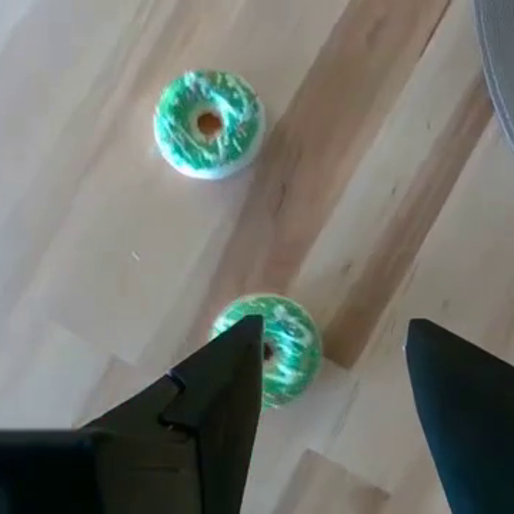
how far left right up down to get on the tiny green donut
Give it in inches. Translate 0.8 inches left and 2.0 inches down.
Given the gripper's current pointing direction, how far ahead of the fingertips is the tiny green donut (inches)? The tiny green donut: 3.4 inches.
